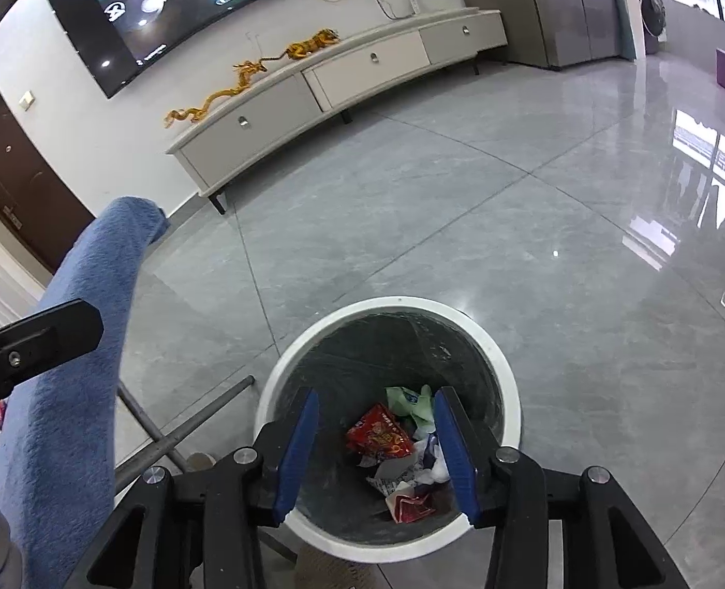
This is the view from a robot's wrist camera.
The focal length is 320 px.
the spot at pixel x=431, y=314 depth (from camera) ... 12.3 in
depth of the low white TV cabinet at x=329, y=79 ... 45.3 in
the pale green wrapper at x=410, y=402 distance to camera ... 15.7 in
3D dist the red snack wrapper at x=381, y=433 to the spot at pixel x=267, y=104 ... 50.8 in
the red snack wrapper at x=381, y=433 depth from viewpoint ... 14.5 in
the spot at pixel x=331, y=411 z-depth ... 15.0 in
nearest to cam (the spot at pixel x=561, y=172|the spot at pixel x=267, y=104) ... the spot at pixel x=561, y=172
